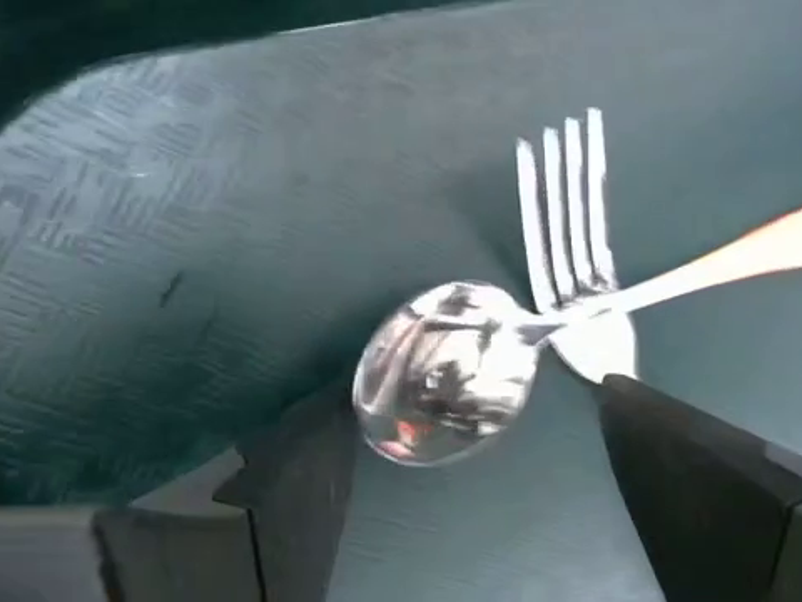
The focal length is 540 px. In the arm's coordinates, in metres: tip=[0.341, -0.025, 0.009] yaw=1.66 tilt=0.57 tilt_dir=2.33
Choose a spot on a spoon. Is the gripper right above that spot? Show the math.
Spoon: at (448, 362)
Going straight down, the gripper lands at: (472, 398)
Error right in the image ≈ -0.005 m
Error up in the image ≈ 0.008 m
Image right, in the arm's axes = (cos(yaw), sin(yaw)) = (cos(1.66), sin(1.66)) = (-0.089, 0.996)
Image up, in the arm's axes = (-sin(yaw), cos(yaw)) = (-0.996, -0.089)
Move = error right × image right + error up × image up = -0.005 × (-0.089, 0.996) + 0.008 × (-0.996, -0.089) = (-0.008, -0.006) m
Goal = tip + move = (0.341, -0.025) + (-0.008, -0.006) = (0.333, -0.031) m
Distance to move = √((-0.008)² + (-0.006)²) = 0.010 m
Lined up (within 0.02 m)? 0.010 < 0.02, so yes
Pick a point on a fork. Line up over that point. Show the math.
Fork: at (567, 249)
Going straight down, the gripper lands at: (472, 398)
Error right in the image ≈ 0.034 m
Error up in the image ≈ 0.032 m
Image right, in the arm's axes = (cos(yaw), sin(yaw)) = (cos(1.66), sin(1.66)) = (-0.089, 0.996)
Image up, in the arm's axes = (-sin(yaw), cos(yaw)) = (-0.996, -0.089)
Move = error right × image right + error up × image up = 0.034 × (-0.089, 0.996) + 0.032 × (-0.996, -0.089) = (-0.035, 0.031) m
Goal = tip + move = (0.341, -0.025) + (-0.035, 0.031) = (0.306, 0.006) m
Distance to move = √((-0.035)² + 0.031²) = 0.047 m
Lined up already (within 0.02 m)? 0.047 ≥ 0.02, so no
